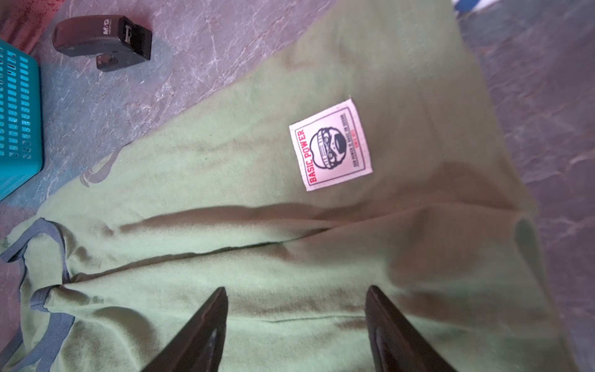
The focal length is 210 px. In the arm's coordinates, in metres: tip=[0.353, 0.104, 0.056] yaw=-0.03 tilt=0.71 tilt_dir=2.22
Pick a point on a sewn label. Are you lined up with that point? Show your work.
Sewn label: pixel (332, 145)
Going straight down, the gripper lands at: (320, 273)
Offset right in the image ≈ 0.007 m
Offset up in the image ≈ 0.074 m
Image right, in the arm's axes = (cos(yaw), sin(yaw)) = (cos(-0.03), sin(-0.03)) = (1.000, -0.030)
Image up, in the arm's axes = (-sin(yaw), cos(yaw)) = (0.030, 1.000)
Move = offset right × image right + offset up × image up = 0.007 × (1.000, -0.030) + 0.074 × (0.030, 1.000) = (0.009, 0.074) m
Target = tip + move = (0.353, 0.104) + (0.009, 0.074) = (0.362, 0.178) m
Length of the move = √(0.009² + 0.074²) = 0.075 m
Lined up (within 0.02 m)? 0.075 ≥ 0.02, so no
